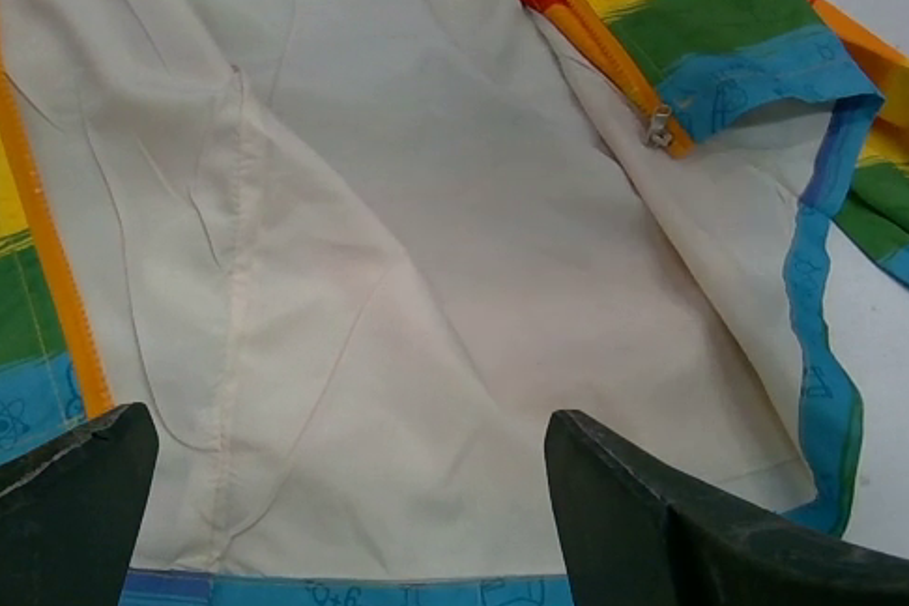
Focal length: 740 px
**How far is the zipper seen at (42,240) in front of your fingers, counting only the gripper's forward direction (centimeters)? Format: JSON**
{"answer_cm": 11.6}

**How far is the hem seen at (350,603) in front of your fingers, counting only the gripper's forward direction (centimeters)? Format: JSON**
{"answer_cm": 0.5}

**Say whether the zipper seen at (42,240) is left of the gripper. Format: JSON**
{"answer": true}

